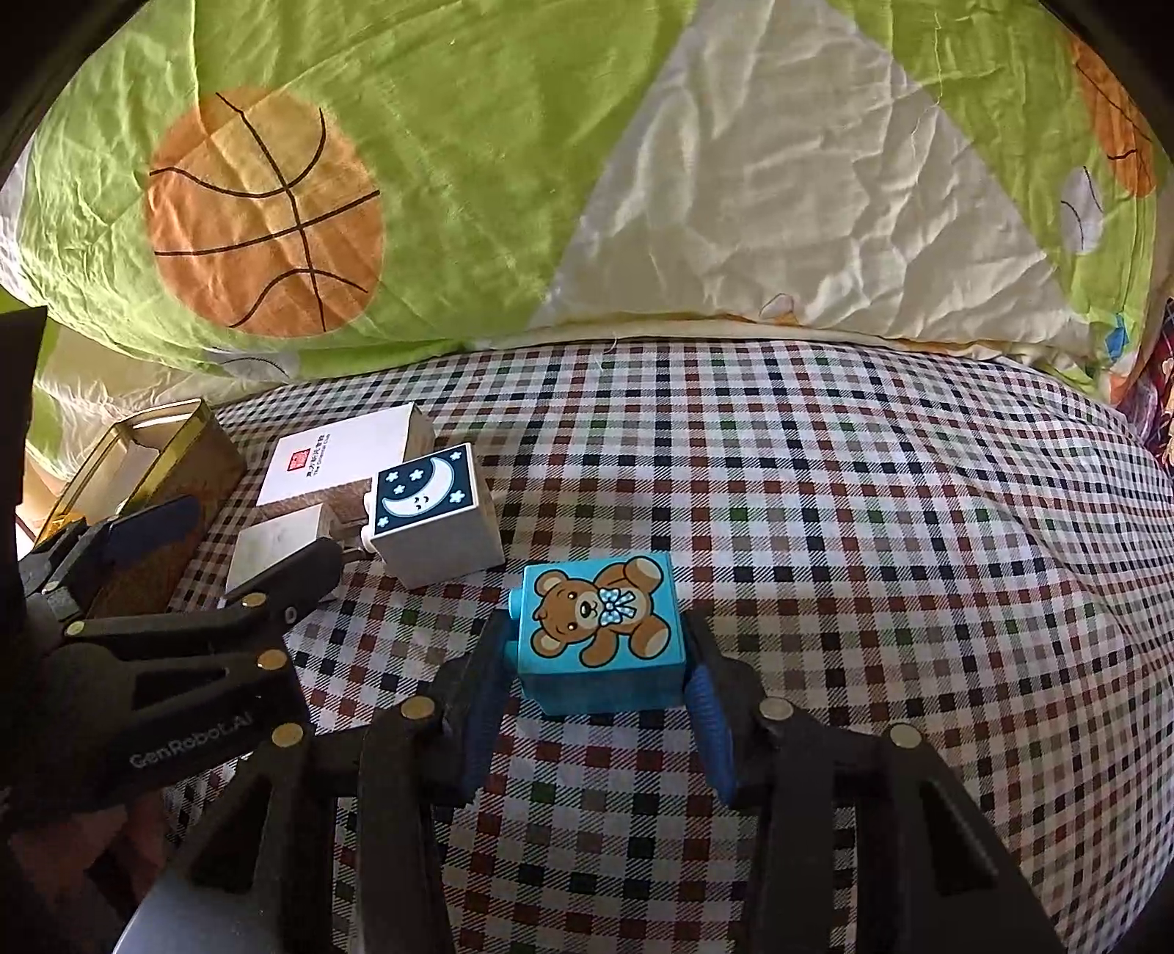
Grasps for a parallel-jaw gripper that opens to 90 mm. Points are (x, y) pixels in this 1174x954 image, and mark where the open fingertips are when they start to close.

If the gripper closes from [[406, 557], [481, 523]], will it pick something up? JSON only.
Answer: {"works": false, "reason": "too_narrow"}

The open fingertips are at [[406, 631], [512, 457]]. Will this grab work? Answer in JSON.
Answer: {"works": true}

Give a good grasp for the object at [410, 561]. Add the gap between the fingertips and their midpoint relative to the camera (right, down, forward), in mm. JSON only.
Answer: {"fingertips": [[371, 579], [519, 501]], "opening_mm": 60, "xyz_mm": [-52, 13, 151]}

